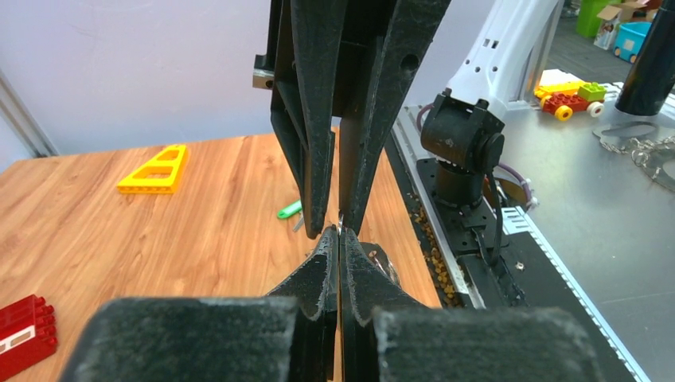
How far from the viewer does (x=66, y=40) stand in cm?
60.2

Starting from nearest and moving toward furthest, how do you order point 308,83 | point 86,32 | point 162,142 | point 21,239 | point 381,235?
point 308,83 < point 381,235 < point 21,239 < point 86,32 < point 162,142

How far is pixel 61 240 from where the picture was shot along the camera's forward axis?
47.9 cm

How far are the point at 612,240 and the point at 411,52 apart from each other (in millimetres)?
424

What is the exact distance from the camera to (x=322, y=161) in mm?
143

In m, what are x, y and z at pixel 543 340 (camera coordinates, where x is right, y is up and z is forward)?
(0.019, -0.014, 0.032)

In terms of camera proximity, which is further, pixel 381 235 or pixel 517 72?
pixel 381 235

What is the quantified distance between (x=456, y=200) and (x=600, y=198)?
0.206 meters

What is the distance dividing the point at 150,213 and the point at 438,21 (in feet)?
1.672

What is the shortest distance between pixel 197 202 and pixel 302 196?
415mm

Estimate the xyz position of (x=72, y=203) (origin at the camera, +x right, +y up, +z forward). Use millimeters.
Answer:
(-433, -14, 544)

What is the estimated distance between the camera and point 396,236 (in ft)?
1.458

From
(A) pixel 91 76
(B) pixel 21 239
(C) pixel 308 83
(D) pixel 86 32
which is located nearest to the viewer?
(C) pixel 308 83

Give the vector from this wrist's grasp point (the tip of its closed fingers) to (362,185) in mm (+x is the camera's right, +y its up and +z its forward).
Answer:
(10, 21, 1)

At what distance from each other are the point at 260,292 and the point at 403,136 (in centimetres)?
38.9

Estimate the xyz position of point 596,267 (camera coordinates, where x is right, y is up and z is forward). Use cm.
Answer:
(28.7, -8.3, 38.7)

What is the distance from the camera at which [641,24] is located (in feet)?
9.164

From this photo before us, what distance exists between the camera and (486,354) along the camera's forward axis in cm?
3.1

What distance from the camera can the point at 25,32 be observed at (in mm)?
589

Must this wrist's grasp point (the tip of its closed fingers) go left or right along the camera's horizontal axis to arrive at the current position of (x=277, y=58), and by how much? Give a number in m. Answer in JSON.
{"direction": "left", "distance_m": 0.029}

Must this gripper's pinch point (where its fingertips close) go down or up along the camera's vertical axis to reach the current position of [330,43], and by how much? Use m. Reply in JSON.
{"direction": "up", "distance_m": 0.074}

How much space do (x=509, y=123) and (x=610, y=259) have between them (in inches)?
13.04

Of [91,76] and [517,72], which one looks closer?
[517,72]

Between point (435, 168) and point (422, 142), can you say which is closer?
point (422, 142)

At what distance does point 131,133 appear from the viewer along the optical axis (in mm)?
719

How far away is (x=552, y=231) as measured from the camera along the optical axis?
1.419ft

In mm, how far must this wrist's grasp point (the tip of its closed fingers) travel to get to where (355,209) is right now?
13
